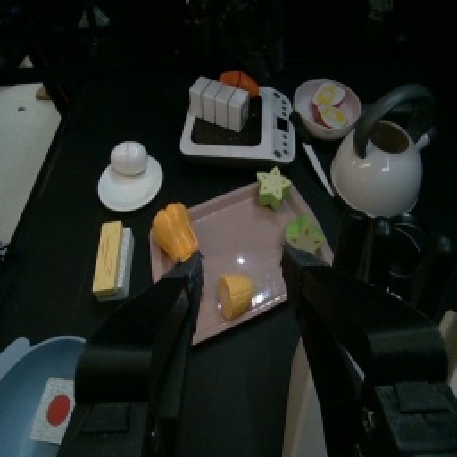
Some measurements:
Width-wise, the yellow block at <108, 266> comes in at 2.8 centimetres.
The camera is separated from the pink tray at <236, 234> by 39.9 centimetres.
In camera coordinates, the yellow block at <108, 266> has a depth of 34.5 centimetres.
